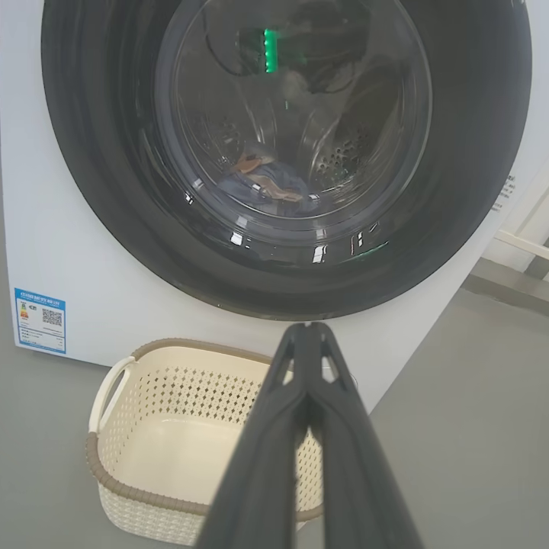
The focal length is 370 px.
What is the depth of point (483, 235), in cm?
46.3
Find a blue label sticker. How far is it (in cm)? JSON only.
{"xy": [39, 321], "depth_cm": 49.5}
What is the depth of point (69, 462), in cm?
43.4
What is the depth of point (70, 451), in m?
0.446
